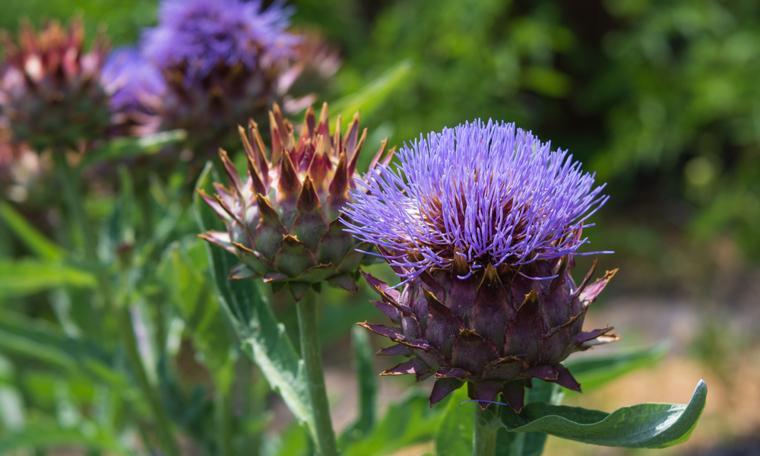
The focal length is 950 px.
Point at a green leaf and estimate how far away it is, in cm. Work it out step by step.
Position in the image: (255, 319)
Opposite edges: (198, 178), (315, 440)
Span in the image = √((315 − 198)² + (440 − 178)²) = 287 px
Physical span ≈ 11.5 cm
Distance = focal length × physical span ÷ span in the image = 950 × 11.5 ÷ 287 = 38.1 cm
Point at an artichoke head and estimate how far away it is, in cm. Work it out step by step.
Position in the image: (490, 327)
Opposite edges: (362, 324), (609, 327)
Span in the image = √((609 − 362)² + (327 − 324)²) = 247 px
Physical span ≈ 8.1 cm
Distance = focal length × physical span ÷ span in the image = 950 × 8.1 ÷ 247 = 31.2 cm
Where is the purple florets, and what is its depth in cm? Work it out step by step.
Position in the image: (476, 200)
Opposite edges: (346, 213), (603, 186)
Span in the image = √((603 − 346)² + (213 − 186)²) = 258 px
Physical span ≈ 8.8 cm
Distance = focal length × physical span ÷ span in the image = 950 × 8.8 ÷ 258 = 32.4 cm
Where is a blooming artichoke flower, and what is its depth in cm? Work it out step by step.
Position in the image: (482, 260)
Opposite edges: (457, 128), (514, 408)
Span in the image = √((514 − 457)² + (408 − 128)²) = 286 px
Physical span ≈ 9.6 cm
Distance = focal length × physical span ÷ span in the image = 950 × 9.6 ÷ 286 = 31.9 cm
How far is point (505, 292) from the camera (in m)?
0.31
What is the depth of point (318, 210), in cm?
34.4
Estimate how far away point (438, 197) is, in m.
0.33
